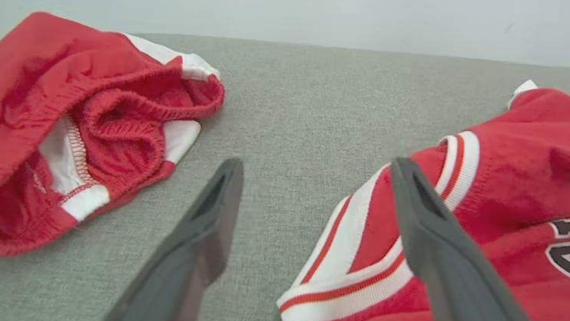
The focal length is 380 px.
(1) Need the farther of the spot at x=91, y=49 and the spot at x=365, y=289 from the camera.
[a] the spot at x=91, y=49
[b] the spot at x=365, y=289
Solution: [a]
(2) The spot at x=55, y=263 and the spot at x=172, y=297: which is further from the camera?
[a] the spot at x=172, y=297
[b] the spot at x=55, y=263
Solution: [b]
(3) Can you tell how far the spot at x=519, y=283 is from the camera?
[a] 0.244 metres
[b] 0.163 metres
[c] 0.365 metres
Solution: [b]
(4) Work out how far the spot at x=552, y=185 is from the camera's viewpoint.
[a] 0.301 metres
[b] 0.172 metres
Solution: [b]
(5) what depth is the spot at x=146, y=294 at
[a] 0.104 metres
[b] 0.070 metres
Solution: [b]
